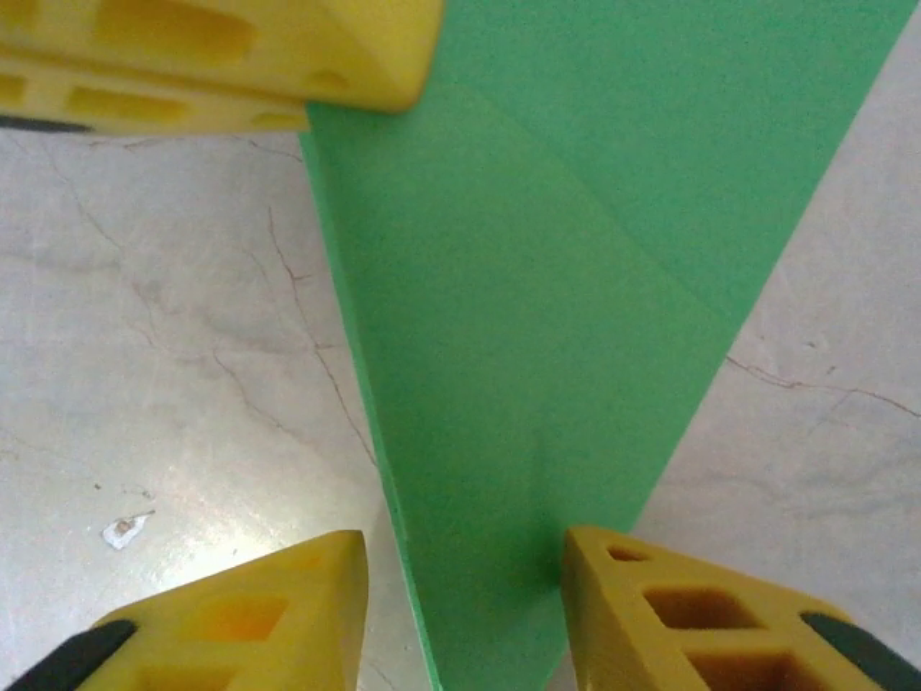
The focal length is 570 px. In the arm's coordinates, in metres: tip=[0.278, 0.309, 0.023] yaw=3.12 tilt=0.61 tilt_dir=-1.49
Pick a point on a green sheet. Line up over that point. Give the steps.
Green sheet: at (651, 157)
Going straight down, the gripper lands at: (464, 555)
Gap right in the picture ~ 0.034 m
Gap up in the picture ~ 0.068 m
Picture right, in the arm's axes = (cos(yaw), sin(yaw)) = (cos(3.12), sin(3.12)) = (-1.000, 0.022)
Picture up, in the arm's axes = (-sin(yaw), cos(yaw)) = (-0.022, -1.000)
Move = gap right * picture right + gap up * picture up = 0.034 * (-1.000, 0.022) + 0.068 * (-0.022, -1.000) = (-0.035, -0.067) m
Target = tip + move = (0.278, 0.309) + (-0.035, -0.067) = (0.243, 0.242) m
Distance to move = sqrt((-0.035)**2 + (-0.067)**2) = 0.076 m
Lined up before the move (within 0.02 m)? 0.076 >= 0.02, so no
